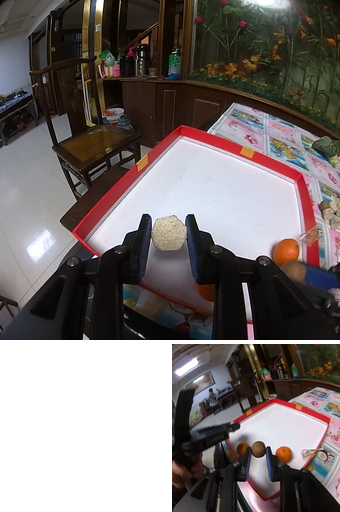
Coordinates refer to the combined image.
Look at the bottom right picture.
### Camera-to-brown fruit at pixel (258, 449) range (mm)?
106 mm.

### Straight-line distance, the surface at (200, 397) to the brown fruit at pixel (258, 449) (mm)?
5153 mm.

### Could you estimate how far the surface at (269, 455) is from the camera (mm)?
92 mm.

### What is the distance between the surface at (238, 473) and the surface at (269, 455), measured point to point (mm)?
44 mm.

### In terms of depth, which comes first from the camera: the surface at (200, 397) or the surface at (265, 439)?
The surface at (265, 439).

